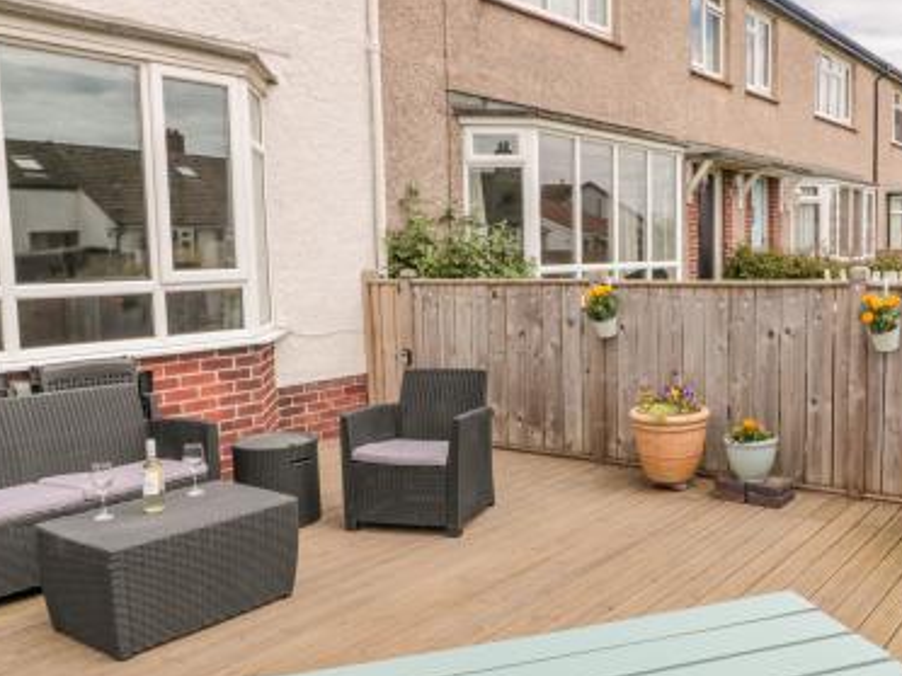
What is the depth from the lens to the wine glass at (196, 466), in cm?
460.9
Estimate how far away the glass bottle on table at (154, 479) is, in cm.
423.0
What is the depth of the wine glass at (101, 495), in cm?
411.3
